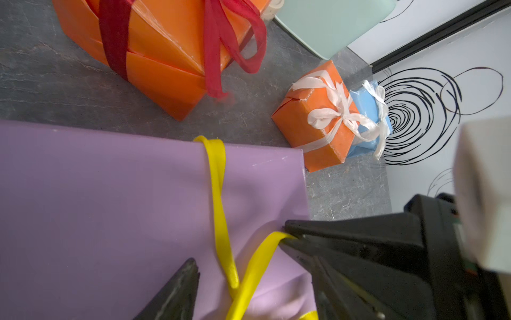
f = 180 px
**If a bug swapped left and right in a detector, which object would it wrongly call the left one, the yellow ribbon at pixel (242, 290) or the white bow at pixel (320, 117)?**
the white bow

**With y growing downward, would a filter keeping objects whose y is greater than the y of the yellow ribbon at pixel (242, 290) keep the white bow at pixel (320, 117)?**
no

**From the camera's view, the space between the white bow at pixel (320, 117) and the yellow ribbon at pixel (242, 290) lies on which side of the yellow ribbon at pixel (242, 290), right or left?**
right

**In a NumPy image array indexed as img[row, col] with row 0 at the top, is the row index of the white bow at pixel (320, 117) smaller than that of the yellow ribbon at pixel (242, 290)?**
yes

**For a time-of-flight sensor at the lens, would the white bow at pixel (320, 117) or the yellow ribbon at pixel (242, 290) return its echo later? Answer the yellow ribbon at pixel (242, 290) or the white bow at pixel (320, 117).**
the white bow

